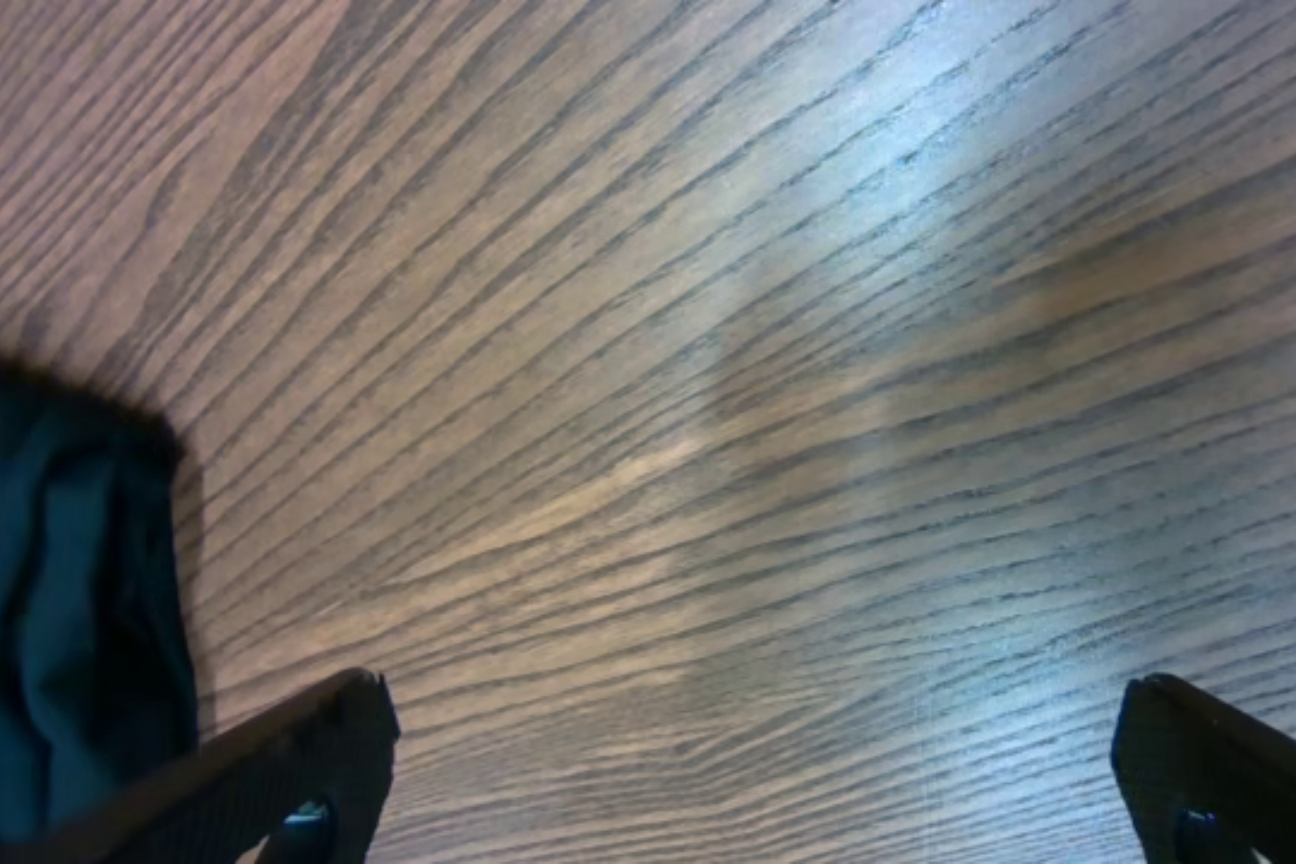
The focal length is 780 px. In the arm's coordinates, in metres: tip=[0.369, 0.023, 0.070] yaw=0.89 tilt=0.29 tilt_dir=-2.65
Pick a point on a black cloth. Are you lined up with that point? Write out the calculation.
Black cloth: pixel (92, 656)
Where the gripper would land: (855, 480)
Error right in the picture ≈ -0.242 m
Error up in the picture ≈ -0.085 m
Picture right, in the arm's axes = (cos(yaw), sin(yaw)) = (cos(0.89), sin(0.89)) = (0.629, 0.777)
Picture up, in the arm's axes = (-sin(yaw), cos(yaw)) = (-0.777, 0.629)
Move = error right × picture right + error up × picture up = -0.242 × (0.629, 0.777) + (-0.085) × (-0.777, 0.629) = (-0.086, -0.241) m
Target = tip + move = (0.369, 0.023) + (-0.086, -0.241) = (0.283, -0.218) m
Length of the move = √((-0.086)² + (-0.241)²) = 0.256 m
Lined up (within 0.02 m)? 0.256 ≥ 0.02, so no
